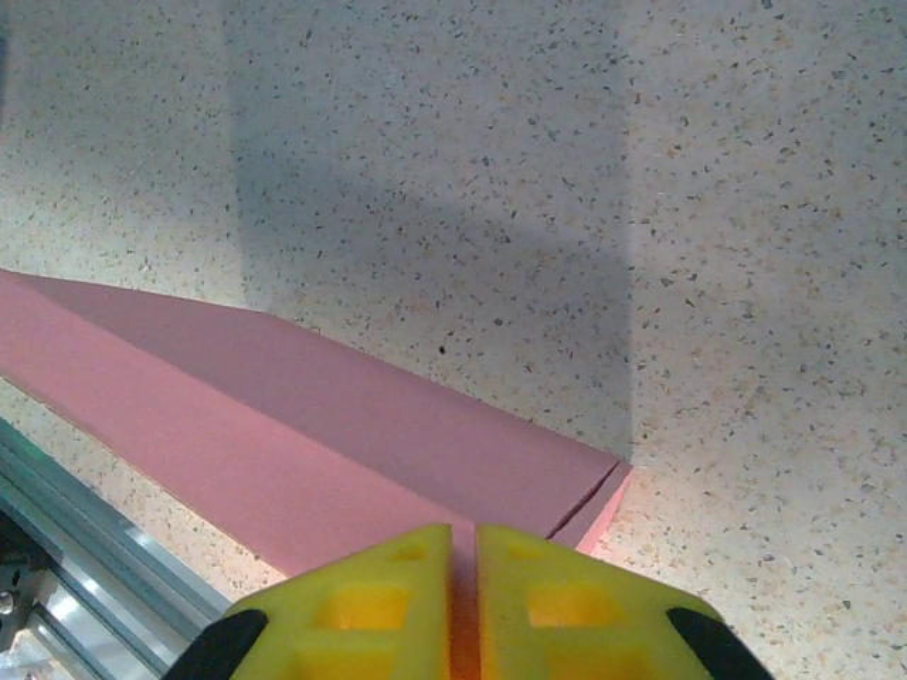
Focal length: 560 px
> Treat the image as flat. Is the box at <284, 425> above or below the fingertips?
above
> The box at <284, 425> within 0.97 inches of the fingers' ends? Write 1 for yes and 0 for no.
0
